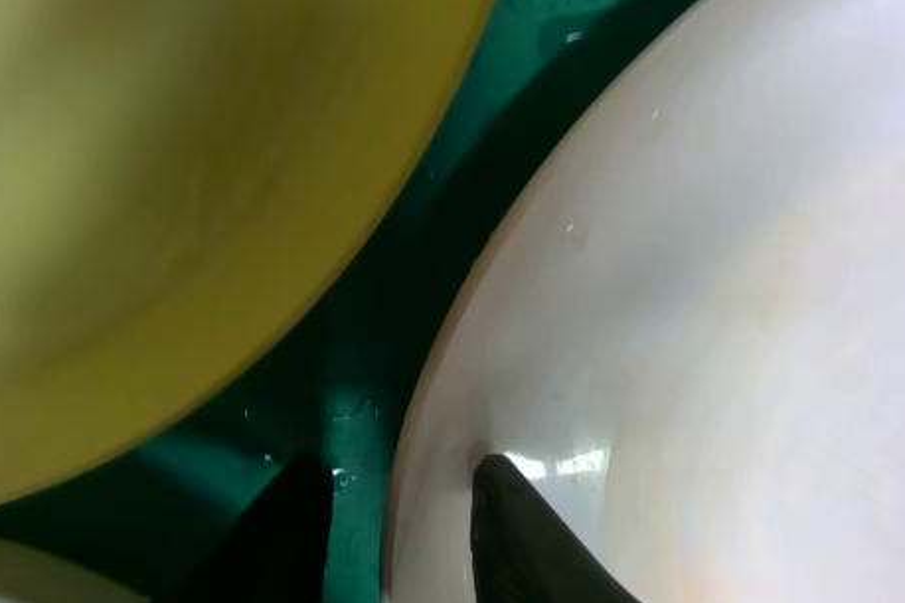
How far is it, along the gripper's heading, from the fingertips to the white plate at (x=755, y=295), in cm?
1 centimetre.
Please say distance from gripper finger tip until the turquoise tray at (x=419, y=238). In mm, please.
37 millimetres.
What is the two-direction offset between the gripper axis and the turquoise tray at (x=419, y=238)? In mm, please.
Move the gripper 3 millimetres to the right and 34 millimetres up.
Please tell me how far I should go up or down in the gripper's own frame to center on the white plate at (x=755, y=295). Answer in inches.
For the arm to point straight at the white plate at (x=755, y=295), its up/down shift in the gripper frame is 1 inch up.
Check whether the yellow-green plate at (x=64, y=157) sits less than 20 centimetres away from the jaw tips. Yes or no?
Yes.
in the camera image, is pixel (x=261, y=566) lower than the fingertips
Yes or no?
Yes.
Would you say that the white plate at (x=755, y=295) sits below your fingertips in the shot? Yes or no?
No.
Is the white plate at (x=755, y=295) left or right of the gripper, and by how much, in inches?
2 inches to the right.
